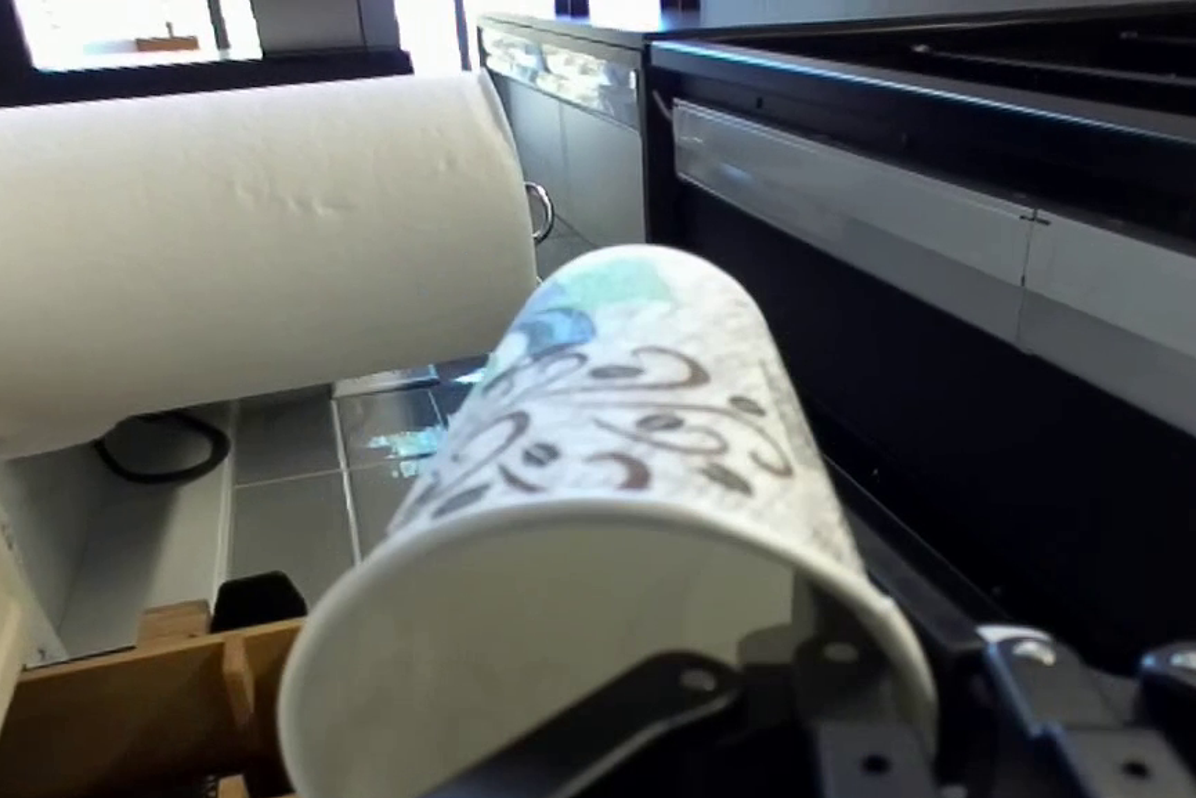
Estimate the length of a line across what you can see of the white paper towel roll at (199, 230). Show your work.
True size ~ 14.2 cm
Edges: (185, 96), (217, 400)
Size in pixels = sqrt((217 - 185)**2 + (400 - 96)**2) = 306 px
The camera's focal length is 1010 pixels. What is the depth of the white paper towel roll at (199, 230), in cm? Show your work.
Distance from the camera = focal length * true size / size in pixels = 1010 * 14.2 / 306 = 46.9 cm
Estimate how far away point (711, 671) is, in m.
0.120
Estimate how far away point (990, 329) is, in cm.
62.5
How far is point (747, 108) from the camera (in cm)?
90.4
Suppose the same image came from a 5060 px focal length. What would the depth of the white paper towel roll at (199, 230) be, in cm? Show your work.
Distance from the camera = focal length * true size / size in pixels = 5060 * 14.2 / 306 = 234.8 cm
